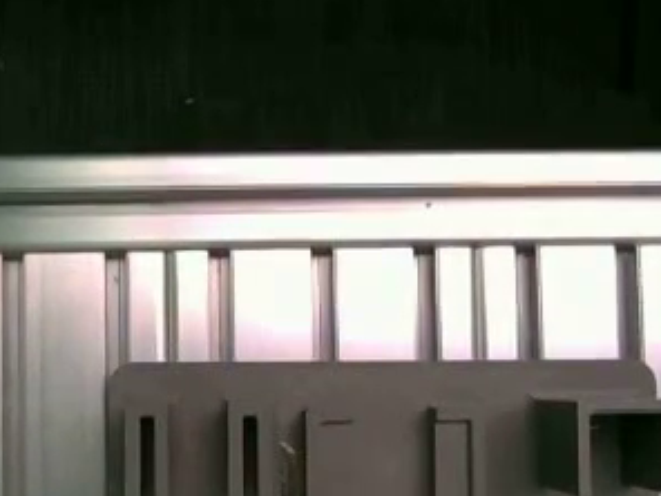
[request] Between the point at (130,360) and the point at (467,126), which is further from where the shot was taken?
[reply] point at (467,126)
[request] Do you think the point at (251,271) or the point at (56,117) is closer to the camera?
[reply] point at (251,271)
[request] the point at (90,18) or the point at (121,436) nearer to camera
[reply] point at (121,436)
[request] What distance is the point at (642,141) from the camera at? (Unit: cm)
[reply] 124.2
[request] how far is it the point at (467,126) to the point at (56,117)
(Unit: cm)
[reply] 54.1
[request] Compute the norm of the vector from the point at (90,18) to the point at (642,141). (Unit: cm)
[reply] 75.1
